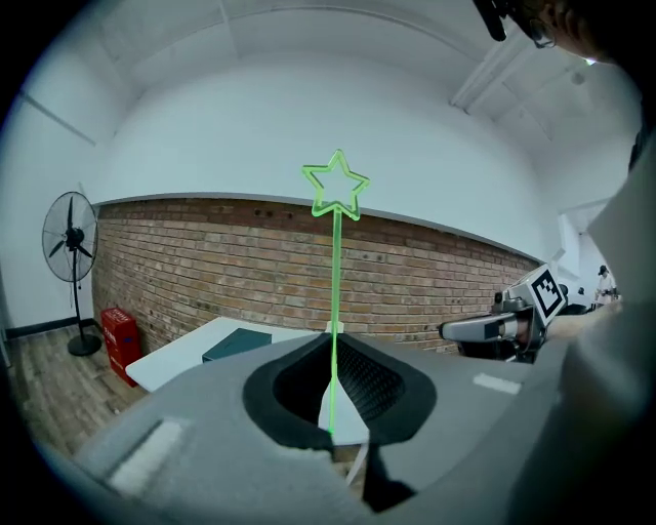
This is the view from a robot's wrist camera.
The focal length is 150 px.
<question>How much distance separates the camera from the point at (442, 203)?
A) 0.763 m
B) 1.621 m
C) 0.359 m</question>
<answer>A</answer>
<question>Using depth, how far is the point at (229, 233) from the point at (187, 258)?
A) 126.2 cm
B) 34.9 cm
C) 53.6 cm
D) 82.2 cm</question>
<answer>B</answer>
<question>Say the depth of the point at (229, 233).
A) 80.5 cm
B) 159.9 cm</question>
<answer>A</answer>
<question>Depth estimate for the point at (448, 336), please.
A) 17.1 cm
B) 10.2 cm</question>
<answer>A</answer>
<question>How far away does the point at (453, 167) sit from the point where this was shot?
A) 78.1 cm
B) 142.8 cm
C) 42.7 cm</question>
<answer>A</answer>
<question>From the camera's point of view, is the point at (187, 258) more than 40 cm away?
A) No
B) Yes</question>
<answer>B</answer>
